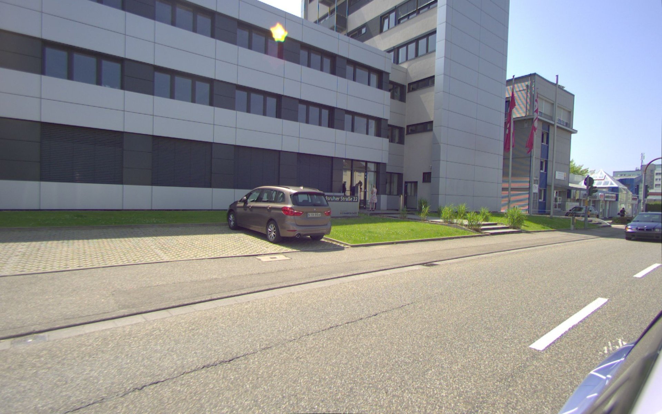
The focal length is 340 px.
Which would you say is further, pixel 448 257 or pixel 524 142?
pixel 524 142

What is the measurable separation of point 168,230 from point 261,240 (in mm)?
3403

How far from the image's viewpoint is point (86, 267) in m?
6.31

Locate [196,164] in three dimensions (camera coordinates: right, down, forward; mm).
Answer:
(-6545, -1853, 17139)

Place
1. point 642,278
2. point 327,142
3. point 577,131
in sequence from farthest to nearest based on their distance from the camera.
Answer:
point 577,131 → point 327,142 → point 642,278

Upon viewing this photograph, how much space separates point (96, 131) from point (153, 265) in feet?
36.0

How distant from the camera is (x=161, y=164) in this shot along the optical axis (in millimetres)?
16218

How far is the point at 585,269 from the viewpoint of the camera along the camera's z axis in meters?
8.01

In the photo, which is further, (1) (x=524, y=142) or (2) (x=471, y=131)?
(1) (x=524, y=142)

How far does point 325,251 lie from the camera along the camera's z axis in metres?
9.10

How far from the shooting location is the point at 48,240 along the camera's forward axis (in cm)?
852

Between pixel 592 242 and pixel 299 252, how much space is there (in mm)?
13248

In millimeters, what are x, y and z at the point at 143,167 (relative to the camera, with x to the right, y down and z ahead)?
(-8373, -1567, 15676)

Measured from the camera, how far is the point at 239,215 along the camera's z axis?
38.1 feet

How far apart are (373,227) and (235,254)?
6807 millimetres

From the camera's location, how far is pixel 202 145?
682 inches

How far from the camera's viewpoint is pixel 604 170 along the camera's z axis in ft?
177

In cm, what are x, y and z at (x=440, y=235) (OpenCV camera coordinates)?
(435, 117, 1306)

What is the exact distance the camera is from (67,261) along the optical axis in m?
6.65

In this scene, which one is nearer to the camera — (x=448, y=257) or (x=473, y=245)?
(x=448, y=257)

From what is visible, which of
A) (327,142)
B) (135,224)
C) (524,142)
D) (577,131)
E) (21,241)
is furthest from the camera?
(577,131)

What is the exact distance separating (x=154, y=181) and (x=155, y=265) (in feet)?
34.8

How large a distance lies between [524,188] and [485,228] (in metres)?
22.5
